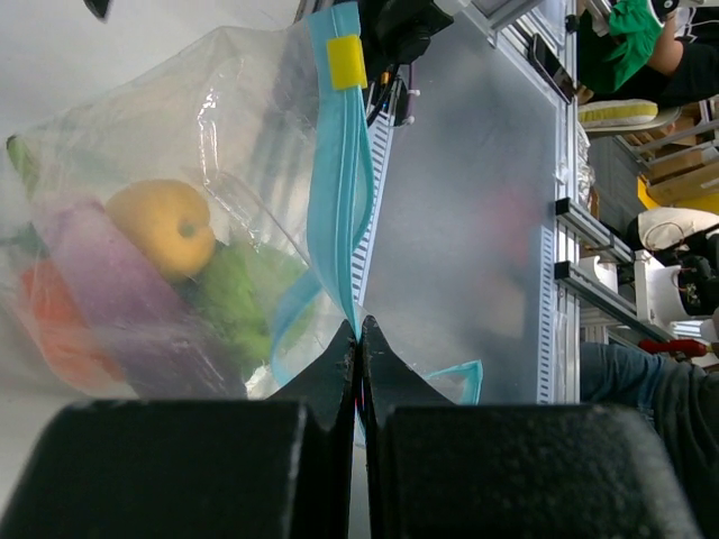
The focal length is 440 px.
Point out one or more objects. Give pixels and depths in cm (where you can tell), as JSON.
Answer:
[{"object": "purple eggplant", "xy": [107, 286], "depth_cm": 28.8}, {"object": "light blue zipper", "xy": [343, 191]}, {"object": "light green fruit", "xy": [242, 298]}, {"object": "yellow ball", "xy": [169, 228], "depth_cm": 29.6}]

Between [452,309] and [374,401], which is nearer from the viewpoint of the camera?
[374,401]

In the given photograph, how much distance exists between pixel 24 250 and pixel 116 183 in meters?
0.07

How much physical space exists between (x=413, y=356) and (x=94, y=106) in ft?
1.25

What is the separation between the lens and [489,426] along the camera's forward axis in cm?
3.3

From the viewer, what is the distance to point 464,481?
1.22 inches

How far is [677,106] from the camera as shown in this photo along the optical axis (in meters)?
1.44

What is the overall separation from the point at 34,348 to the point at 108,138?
15.9 centimetres

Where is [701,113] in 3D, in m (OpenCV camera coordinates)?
(2.665, -1.253, 3.426)

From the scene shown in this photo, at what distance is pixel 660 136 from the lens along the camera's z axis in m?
3.71

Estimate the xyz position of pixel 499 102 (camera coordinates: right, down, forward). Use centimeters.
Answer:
(22.4, -28.0, 71.9)

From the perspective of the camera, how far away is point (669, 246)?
110.02 inches

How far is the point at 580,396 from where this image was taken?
716 millimetres

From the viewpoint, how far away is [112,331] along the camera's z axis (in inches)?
11.44

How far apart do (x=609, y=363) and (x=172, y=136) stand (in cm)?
103.0

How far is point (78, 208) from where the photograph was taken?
11.54 inches

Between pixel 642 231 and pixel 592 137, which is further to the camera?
pixel 642 231

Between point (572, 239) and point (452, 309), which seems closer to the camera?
point (452, 309)
